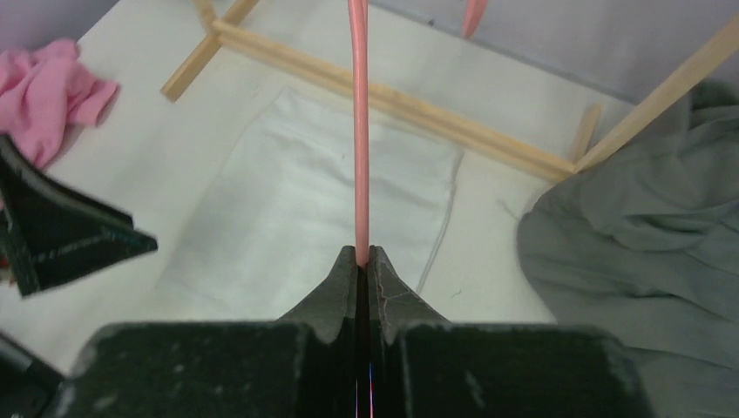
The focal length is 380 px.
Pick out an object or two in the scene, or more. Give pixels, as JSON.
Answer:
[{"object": "pink hanger", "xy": [358, 131]}]

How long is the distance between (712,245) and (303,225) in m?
0.455

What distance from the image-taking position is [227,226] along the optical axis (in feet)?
1.674

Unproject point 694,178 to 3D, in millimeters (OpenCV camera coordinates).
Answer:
(328, -32, 374)

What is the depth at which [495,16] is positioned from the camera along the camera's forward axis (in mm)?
594

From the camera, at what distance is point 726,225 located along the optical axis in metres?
0.382

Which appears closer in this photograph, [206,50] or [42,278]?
[42,278]

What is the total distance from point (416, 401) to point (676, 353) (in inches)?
17.68

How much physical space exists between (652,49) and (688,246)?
12.13 inches

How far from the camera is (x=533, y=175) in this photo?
1.746ft

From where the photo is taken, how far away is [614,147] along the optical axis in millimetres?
413

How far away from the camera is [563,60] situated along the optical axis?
602 mm

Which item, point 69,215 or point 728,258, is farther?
point 728,258

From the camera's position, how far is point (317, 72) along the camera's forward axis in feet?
1.911

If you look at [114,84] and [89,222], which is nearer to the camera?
[89,222]

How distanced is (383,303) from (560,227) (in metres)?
0.437

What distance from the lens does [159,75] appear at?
60.8 cm

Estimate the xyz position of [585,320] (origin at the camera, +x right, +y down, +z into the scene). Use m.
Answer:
(0.235, 0.119, 0.404)
